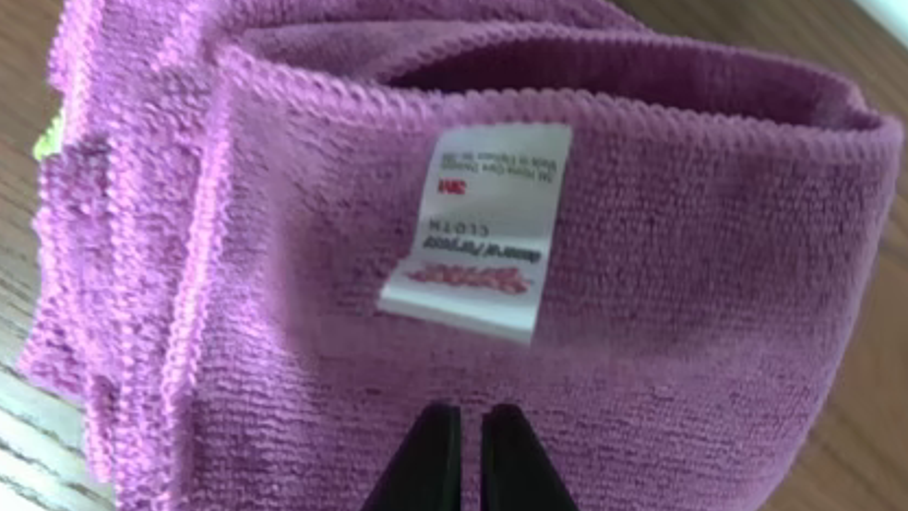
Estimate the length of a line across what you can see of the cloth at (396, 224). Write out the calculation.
Physical size ≈ 14.6 cm
Opposite edges: (42, 191), (870, 269)
Apparent size = sqrt((870 - 42)^2 + (269 - 191)^2) = 832 px
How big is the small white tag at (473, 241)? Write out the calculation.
Physical size ≈ 3.0 cm
Opposite edges: (454, 326), (500, 124)
Apparent size = sqrt((500 - 454)^2 + (326 - 124)^2) = 207 px
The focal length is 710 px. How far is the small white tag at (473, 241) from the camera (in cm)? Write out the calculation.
Distance = focal length * physical size / apparent size = 710 * 3.0 / 207 = 10.3 cm
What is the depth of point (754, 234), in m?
0.11
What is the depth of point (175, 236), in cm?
11.2
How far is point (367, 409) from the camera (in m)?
0.12
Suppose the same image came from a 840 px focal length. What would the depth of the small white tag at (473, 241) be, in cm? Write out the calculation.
Distance = focal length * physical size / apparent size = 840 * 3.0 / 207 = 12.2 cm
